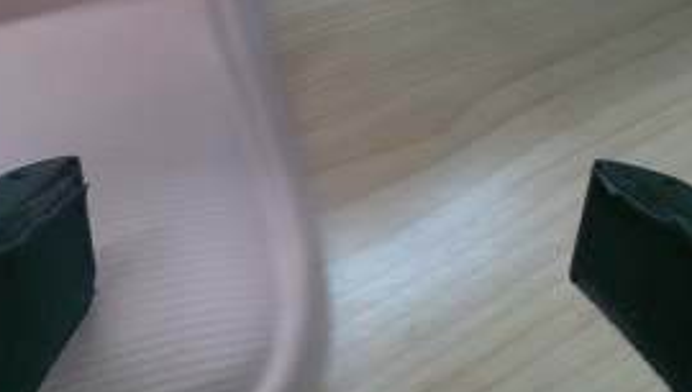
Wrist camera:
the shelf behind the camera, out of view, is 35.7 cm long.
Report the point-to-point distance between the bare wooden table at pixel x=524, y=83 and pixel x=636, y=270. Measure in mm.
Answer: 113 mm
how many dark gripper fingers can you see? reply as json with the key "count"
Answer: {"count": 2}
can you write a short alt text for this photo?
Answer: a blurry close-up of a pink textured item with a raised rim on a pale wood-grain surface, seen from a gripper.
Is pixel x=654, y=306 nearer the camera than pixel x=465, y=121, or is it the reverse?
Answer: pixel x=654, y=306
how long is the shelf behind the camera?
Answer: 35.7 cm
how far away is pixel x=583, y=70 from the camera in this shot
Measure in mm.
Answer: 193 mm
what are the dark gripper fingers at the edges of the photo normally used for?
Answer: grasping and holding things
depth of the bare wooden table at pixel x=524, y=83
Measure in mm.
Answer: 186 mm
